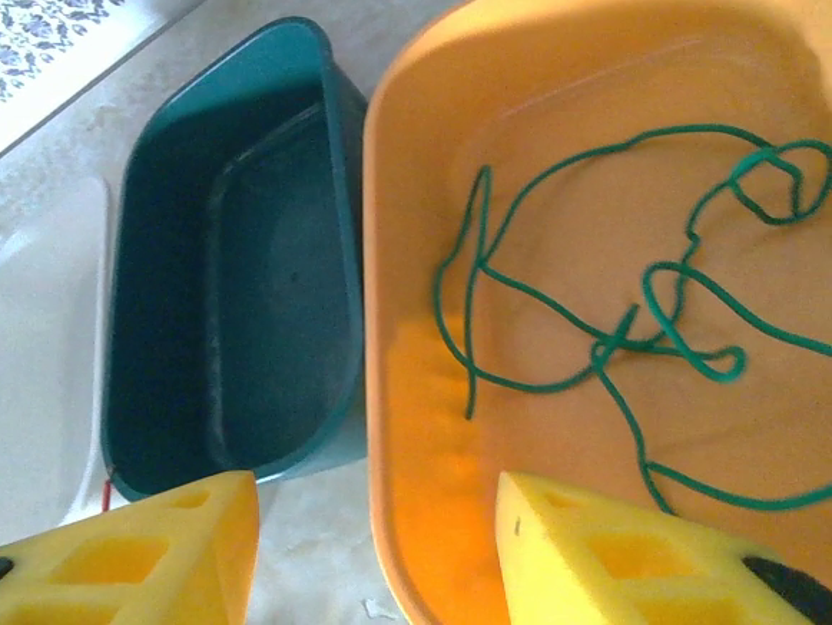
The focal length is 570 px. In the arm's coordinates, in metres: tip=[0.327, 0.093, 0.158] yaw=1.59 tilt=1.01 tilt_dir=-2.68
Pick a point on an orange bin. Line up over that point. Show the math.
Orange bin: at (629, 36)
Going straight down, the gripper lands at: (602, 517)
Gap right in the picture ~ 0.049 m
Gap up in the picture ~ 0.189 m
Picture right, in the arm's axes = (cos(yaw), sin(yaw)) = (cos(1.59), sin(1.59)) = (-0.019, 1.000)
Picture up, in the arm's axes = (-sin(yaw), cos(yaw)) = (-1.000, -0.019)
Move = gap right * picture right + gap up * picture up = 0.049 * (-0.019, 1.000) + 0.189 * (-1.000, -0.019) = (-0.190, 0.045) m
New position = tip + move = (0.327, 0.093) + (-0.190, 0.045) = (0.137, 0.138) m
Length of the move = sqrt((-0.190)**2 + 0.045**2) = 0.195 m
Lined up to begin with (within 0.02 m)? 0.195 >= 0.02, so no
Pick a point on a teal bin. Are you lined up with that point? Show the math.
Teal bin: at (235, 359)
Going straight down, the gripper lands at: (602, 517)
Gap right in the picture ~ -0.195 m
Gap up in the picture ~ 0.093 m
Picture right, in the arm's axes = (cos(yaw), sin(yaw)) = (cos(1.59), sin(1.59)) = (-0.019, 1.000)
Picture up, in the arm's axes = (-sin(yaw), cos(yaw)) = (-1.000, -0.019)
Move = gap right * picture right + gap up * picture up = -0.195 * (-0.019, 1.000) + 0.093 * (-1.000, -0.019) = (-0.089, -0.197) m
New position = tip + move = (0.327, 0.093) + (-0.089, -0.197) = (0.238, -0.104) m
Length of the move = sqrt((-0.089)**2 + (-0.197)**2) = 0.216 m
Lined up (within 0.02 m)? 0.216 >= 0.02, so no
